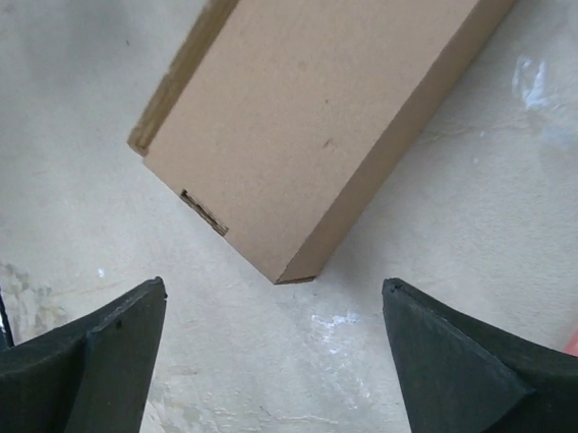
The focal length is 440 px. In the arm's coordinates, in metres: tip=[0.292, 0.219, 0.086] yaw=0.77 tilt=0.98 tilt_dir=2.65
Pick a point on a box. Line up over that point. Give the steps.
Box: at (339, 35)
Where the gripper would land: (339, 266)
Offset right in the image ≈ 0.016 m
Offset up in the image ≈ 0.093 m
Image right, in the arm's axes = (cos(yaw), sin(yaw)) = (cos(0.77), sin(0.77)) = (0.718, 0.696)
Image up, in the arm's axes = (-sin(yaw), cos(yaw)) = (-0.696, 0.718)
Move = offset right × image right + offset up × image up = 0.016 × (0.718, 0.696) + 0.093 × (-0.696, 0.718) = (-0.053, 0.078) m
Goal = tip + move = (0.292, 0.219) + (-0.053, 0.078) = (0.239, 0.297) m
Length of the move = √((-0.053)² + 0.078²) = 0.094 m
Lined up to begin with (within 0.02 m)? 0.094 ≥ 0.02, so no
